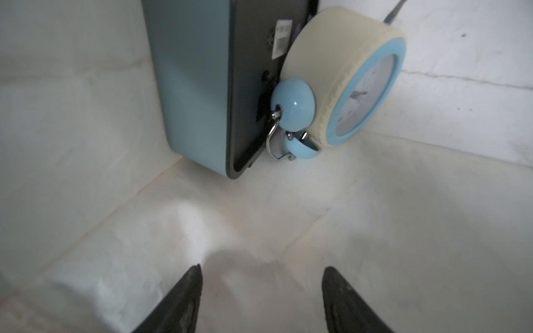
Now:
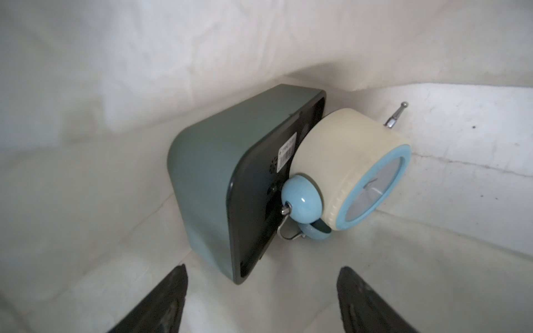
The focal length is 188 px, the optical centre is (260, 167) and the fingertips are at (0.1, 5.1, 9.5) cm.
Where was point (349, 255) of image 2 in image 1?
[336, 174]
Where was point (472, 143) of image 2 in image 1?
[458, 55]
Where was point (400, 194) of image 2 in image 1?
[385, 115]
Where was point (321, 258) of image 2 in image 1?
[309, 178]
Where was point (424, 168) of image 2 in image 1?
[410, 85]
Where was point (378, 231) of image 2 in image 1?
[364, 149]
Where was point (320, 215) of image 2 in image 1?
[311, 122]
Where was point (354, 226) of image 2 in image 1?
[342, 144]
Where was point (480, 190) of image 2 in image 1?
[458, 103]
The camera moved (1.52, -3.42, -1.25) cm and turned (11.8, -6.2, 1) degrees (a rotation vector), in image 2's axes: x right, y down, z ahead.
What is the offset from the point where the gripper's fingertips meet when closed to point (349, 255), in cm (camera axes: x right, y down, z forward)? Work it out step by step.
Match in image 1: (336, 174)
Lens distortion: small, but non-square pixels can throw off triangulation
Depth ≈ 15.2 cm
Right of the camera ≈ 7.2 cm
Down from the camera ≈ 6.7 cm
From the fingertips = (right, down, depth) - fingertips = (7.2, 6.7, 15.2) - (0.1, 5.1, 9.5) = (7.1, 1.6, 5.7) cm
Between the fingers? no
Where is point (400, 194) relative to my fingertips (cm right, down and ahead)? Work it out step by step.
Match in image 1: (385, 115)
Lens distortion: small, but non-square pixels can throw off triangulation
Depth ≈ 16.5 cm
Right of the camera = (x - centre x) · depth / focal length = (400 - 260) · 16.5 / 188 = 12.3 cm
Down from the camera = (y - centre y) · depth / focal length = (194 - 167) · 16.5 / 188 = 2.4 cm
From the fingertips = (right, down, depth) - fingertips = (12.3, 2.4, 16.5) - (0.1, 5.1, 9.5) = (12.2, -2.7, 7.0) cm
Between the fingers? no
